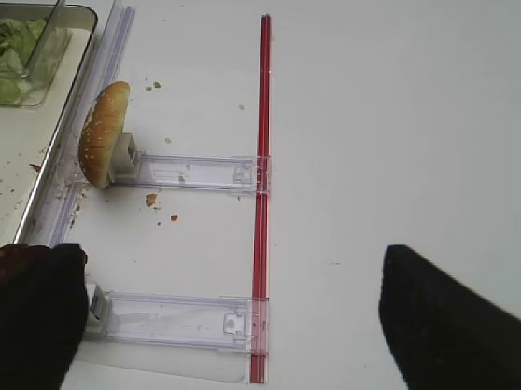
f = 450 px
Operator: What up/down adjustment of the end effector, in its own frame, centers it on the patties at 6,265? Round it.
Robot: down by 10 centimetres
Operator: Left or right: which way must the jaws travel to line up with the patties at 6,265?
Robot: left
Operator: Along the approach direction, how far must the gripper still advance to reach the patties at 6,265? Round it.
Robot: 15 centimetres
